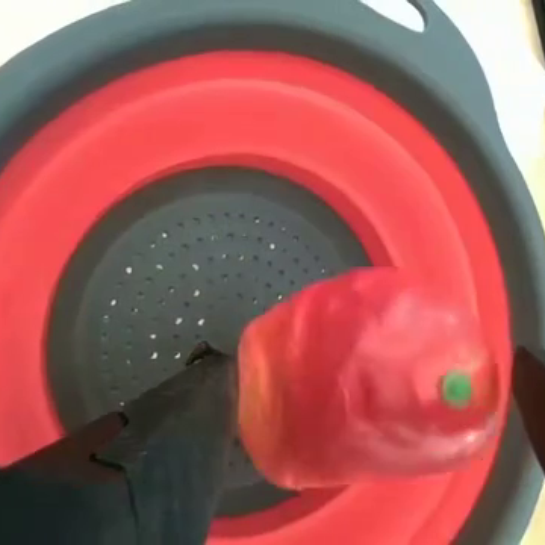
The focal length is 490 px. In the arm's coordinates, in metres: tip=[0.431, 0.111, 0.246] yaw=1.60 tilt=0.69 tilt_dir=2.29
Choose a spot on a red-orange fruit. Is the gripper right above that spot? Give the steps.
Red-orange fruit: at (364, 379)
Where the gripper would land: (374, 362)
Error right in the image ≈ -0.003 m
Error up in the image ≈ -0.003 m
Image right, in the arm's axes = (cos(yaw), sin(yaw)) = (cos(1.60), sin(1.60)) = (-0.029, 1.000)
Image up, in the arm's axes = (-sin(yaw), cos(yaw)) = (-1.000, -0.029)
Move = error right × image right + error up × image up = -0.003 × (-0.029, 1.000) + (-0.003) × (-1.000, -0.029) = (0.003, -0.003) m
Goal = tip + move = (0.431, 0.111) + (0.003, -0.003) = (0.434, 0.108) m
Length of the move = √(0.003² + (-0.003)²) = 0.004 m
Lined up (within 0.02 m)? 0.004 < 0.02, so yes
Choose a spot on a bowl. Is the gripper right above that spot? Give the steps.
Bowl: at (23, 242)
Where the gripper would land: (374, 362)
Error right in the image ≈ -0.068 m
Error up in the image ≈ 0.030 m
Image right, in the arm's axes = (cos(yaw), sin(yaw)) = (cos(1.60), sin(1.60)) = (-0.029, 1.000)
Image up, in the arm's axes = (-sin(yaw), cos(yaw)) = (-1.000, -0.029)
Move = error right × image right + error up × image up = -0.068 × (-0.029, 1.000) + 0.030 × (-1.000, -0.029) = (-0.028, -0.069) m
Goal = tip + move = (0.431, 0.111) + (-0.028, -0.069) = (0.403, 0.042) m
Length of the move = √((-0.028)² + (-0.069)²) = 0.074 m
Lined up (within 0.02 m)? 0.074 ≥ 0.02, so no
